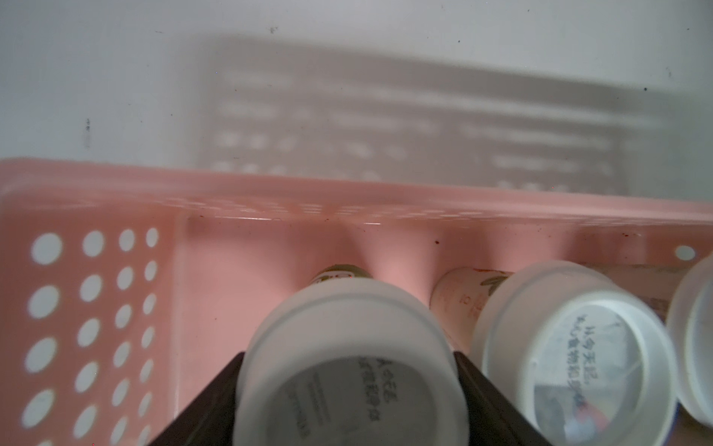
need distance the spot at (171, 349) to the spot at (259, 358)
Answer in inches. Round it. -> ~4 inches.
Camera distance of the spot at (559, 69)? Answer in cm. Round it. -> ~18 centimetres.
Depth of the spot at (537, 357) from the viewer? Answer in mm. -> ~85 millimetres.
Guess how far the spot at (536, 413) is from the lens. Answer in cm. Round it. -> ~9 centimetres.
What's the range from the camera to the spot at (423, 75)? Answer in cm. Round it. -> ~16 centimetres.
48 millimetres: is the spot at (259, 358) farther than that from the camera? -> Yep.
